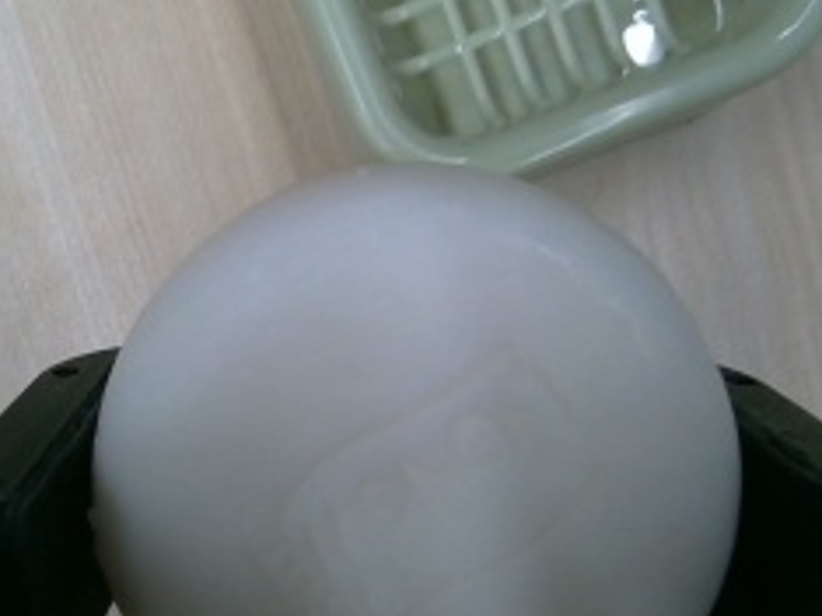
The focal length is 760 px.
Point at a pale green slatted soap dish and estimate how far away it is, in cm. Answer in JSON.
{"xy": [529, 36], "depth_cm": 14.1}
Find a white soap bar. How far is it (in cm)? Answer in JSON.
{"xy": [414, 463], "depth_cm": 6.5}
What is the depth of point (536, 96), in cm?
14.1
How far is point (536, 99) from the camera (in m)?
0.141
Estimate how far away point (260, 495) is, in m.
0.067
